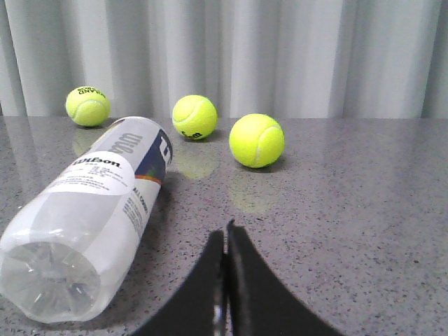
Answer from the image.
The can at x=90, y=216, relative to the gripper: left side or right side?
Left
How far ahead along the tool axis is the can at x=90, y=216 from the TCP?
3.1 inches
